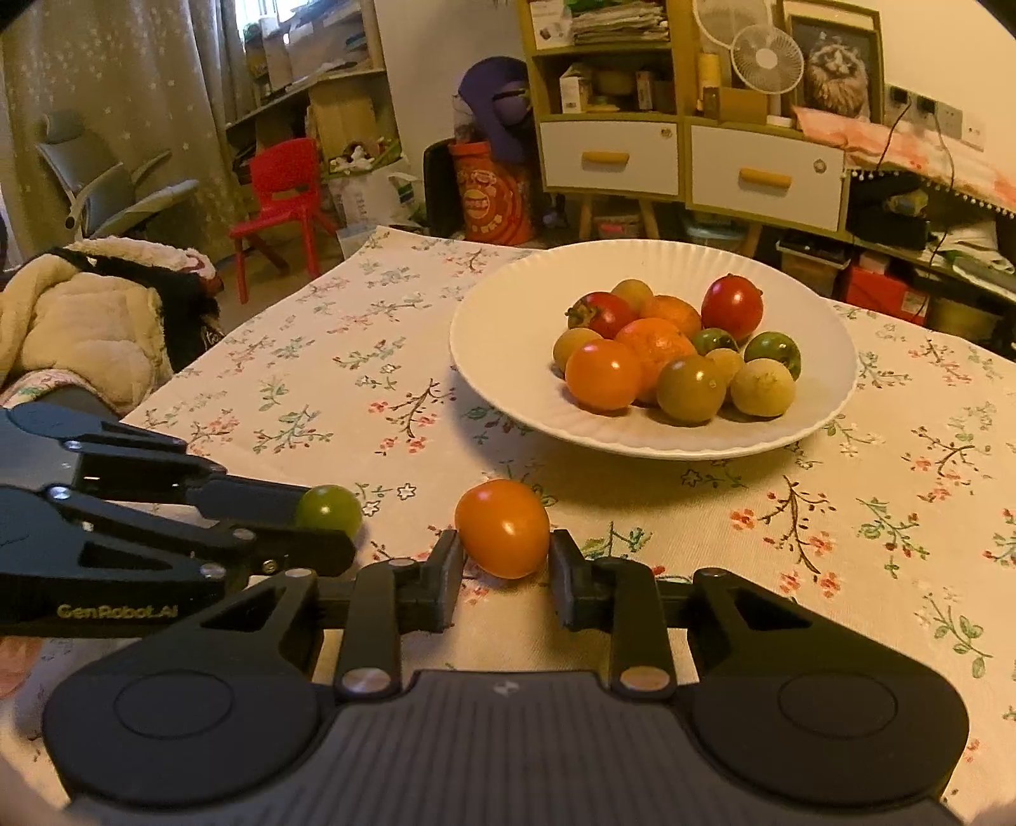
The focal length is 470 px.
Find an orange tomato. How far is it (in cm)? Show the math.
Location: (502, 528)
Edges: (486, 482), (523, 577)
Size in pixels = sqrt((523 - 486)^2 + (577 - 482)^2) = 102 px
Actual size ≈ 3.2 cm
Depth = focal length * actual size / size in pixels = 470 * 3.2 / 102 = 14.7 cm
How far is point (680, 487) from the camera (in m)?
0.187
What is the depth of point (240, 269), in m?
1.428
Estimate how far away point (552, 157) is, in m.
1.083
